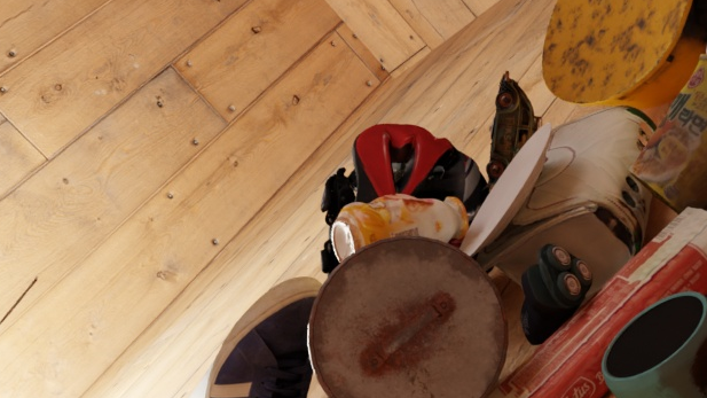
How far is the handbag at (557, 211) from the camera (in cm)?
91.0
